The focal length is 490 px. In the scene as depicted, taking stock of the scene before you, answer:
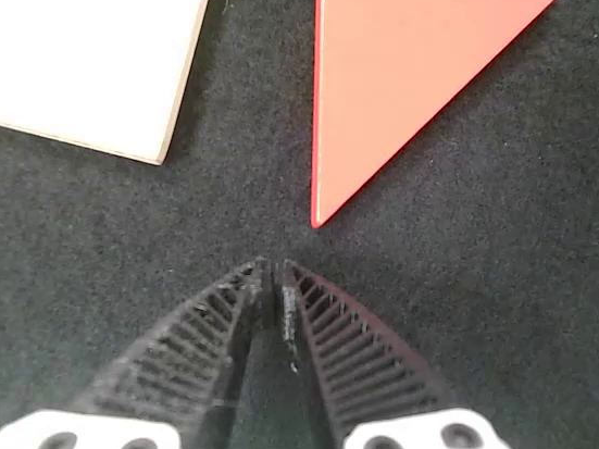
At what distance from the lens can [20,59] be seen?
12.8cm

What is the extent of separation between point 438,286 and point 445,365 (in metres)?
0.021

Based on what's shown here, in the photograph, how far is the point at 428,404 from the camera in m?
0.083

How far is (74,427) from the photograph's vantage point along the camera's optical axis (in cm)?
7.3

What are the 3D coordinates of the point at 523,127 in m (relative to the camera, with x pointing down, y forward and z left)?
(-0.028, 0.140, -0.064)

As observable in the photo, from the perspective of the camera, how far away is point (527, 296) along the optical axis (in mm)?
139

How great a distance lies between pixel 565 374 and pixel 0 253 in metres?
0.155

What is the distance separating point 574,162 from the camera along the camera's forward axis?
0.462 ft

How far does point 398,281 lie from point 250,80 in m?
0.068

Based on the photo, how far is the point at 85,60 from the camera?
129 millimetres

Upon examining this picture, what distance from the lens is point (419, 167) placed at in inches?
5.42

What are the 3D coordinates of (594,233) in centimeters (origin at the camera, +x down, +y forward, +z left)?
(0.2, 14.1, -8.4)

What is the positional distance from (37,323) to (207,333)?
59mm

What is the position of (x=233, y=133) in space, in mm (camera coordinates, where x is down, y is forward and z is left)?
(-25, 134, 18)

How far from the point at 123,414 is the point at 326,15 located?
11.0 centimetres

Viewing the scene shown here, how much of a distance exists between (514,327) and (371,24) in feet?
0.306

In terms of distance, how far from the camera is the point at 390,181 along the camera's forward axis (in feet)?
0.449

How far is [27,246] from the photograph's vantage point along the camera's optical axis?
5.09 inches
